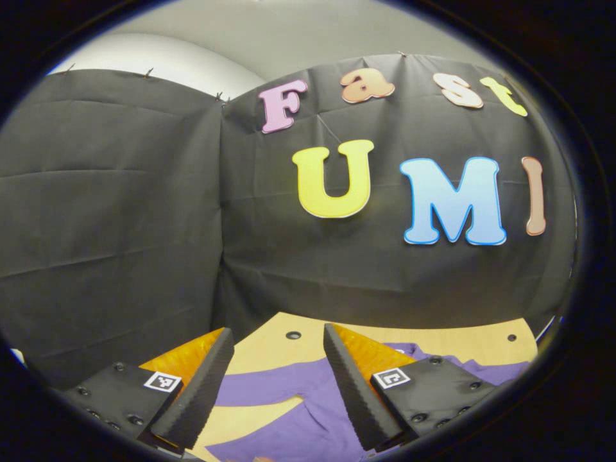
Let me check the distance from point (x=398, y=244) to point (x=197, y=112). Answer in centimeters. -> I get 147.3 centimeters.
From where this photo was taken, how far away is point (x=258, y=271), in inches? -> Somewhere near 39.0 inches.
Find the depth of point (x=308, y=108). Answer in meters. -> Depth: 0.865 meters.
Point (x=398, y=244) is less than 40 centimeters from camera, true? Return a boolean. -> false
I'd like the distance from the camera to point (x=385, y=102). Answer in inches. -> I'd estimate 26.3 inches.
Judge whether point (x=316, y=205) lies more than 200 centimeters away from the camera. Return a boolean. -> false
